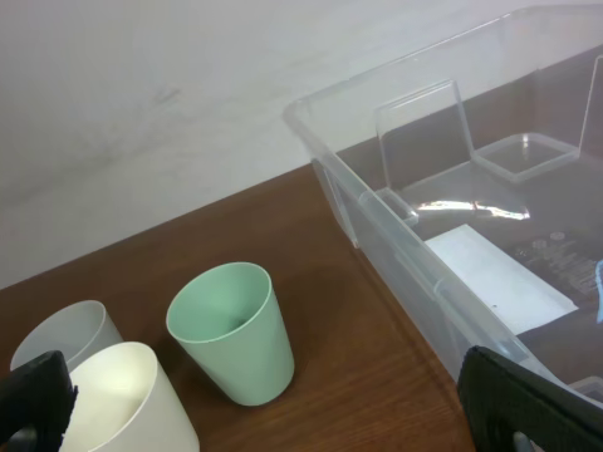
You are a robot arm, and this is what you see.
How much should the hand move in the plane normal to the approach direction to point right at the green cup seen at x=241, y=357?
Left: 1.7 cm; down: 11.4 cm
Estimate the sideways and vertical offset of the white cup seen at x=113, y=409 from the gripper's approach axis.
Left: 10.9 cm; down: 16.7 cm
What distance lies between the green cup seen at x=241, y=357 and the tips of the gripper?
Roughly 16.9 cm
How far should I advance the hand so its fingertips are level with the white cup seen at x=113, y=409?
Roughly 12.7 cm
